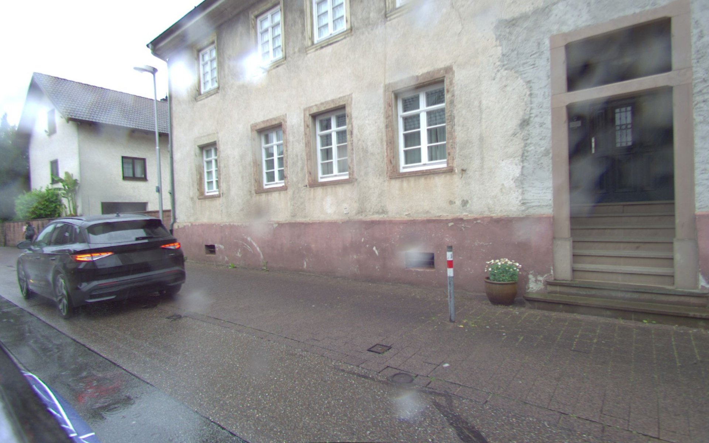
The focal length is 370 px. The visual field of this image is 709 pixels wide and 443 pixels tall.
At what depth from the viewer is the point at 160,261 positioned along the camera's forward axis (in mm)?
5705

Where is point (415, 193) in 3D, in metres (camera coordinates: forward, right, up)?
(6.52, 1.18, 0.46)

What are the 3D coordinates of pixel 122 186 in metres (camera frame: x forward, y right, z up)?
(20.72, -12.76, 1.85)

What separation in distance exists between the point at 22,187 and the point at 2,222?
9.20 ft

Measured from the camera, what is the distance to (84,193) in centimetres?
1920

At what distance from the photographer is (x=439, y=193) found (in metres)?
6.24

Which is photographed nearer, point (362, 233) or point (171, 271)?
point (171, 271)

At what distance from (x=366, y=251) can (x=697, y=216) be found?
16.6 feet

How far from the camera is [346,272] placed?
296 inches

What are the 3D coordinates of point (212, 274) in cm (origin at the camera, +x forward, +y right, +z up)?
(926, -343, -133)

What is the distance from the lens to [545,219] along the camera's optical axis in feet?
17.1

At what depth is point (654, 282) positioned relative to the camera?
4.66 meters

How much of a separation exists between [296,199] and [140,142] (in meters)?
17.6

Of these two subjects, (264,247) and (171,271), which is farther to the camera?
(264,247)

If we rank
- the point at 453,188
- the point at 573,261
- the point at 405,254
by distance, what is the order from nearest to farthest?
1. the point at 573,261
2. the point at 453,188
3. the point at 405,254

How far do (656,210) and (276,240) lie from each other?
723 cm

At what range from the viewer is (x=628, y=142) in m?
6.19

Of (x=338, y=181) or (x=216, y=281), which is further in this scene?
(x=216, y=281)

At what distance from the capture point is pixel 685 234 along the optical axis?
14.4 ft

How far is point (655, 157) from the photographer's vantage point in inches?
233

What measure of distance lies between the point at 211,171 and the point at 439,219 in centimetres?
768

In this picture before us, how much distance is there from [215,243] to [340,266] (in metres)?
4.71

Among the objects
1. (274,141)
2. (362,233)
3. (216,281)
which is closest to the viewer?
(362,233)
